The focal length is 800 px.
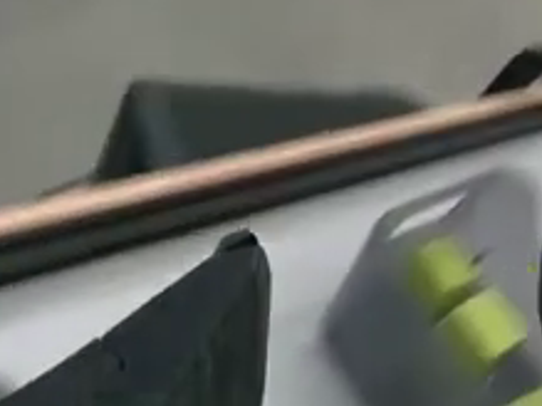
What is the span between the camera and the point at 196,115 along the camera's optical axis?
100.4 centimetres

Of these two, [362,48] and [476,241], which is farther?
[362,48]

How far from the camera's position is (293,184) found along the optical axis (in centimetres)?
48.4

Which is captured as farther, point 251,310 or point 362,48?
point 362,48

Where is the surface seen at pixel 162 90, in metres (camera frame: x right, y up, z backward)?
(-0.134, 0.141, -1.005)

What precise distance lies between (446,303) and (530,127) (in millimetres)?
219

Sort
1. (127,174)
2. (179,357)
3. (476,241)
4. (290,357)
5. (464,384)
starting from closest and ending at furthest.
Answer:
(179,357)
(464,384)
(290,357)
(476,241)
(127,174)

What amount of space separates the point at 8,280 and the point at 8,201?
1.084m

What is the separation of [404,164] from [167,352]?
0.476 meters

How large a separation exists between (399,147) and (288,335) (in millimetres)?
173

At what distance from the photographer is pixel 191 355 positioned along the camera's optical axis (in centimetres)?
7.3

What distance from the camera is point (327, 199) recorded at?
501 mm

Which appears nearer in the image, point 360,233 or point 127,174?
point 360,233

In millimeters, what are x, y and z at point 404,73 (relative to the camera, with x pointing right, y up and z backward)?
(353, 342, -2067)

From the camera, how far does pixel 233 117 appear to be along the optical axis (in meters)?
1.024

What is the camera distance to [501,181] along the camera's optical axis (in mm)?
452

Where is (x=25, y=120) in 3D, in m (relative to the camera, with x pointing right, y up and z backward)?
(-0.457, 0.158, -1.538)

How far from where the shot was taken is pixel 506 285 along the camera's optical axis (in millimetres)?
479

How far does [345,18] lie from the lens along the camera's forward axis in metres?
2.118

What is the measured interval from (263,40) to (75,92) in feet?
1.693

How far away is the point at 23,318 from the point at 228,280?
31.5cm

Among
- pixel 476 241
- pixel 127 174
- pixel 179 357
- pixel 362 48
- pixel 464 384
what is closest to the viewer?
pixel 179 357

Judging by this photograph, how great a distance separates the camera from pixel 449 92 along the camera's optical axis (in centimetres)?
209.8
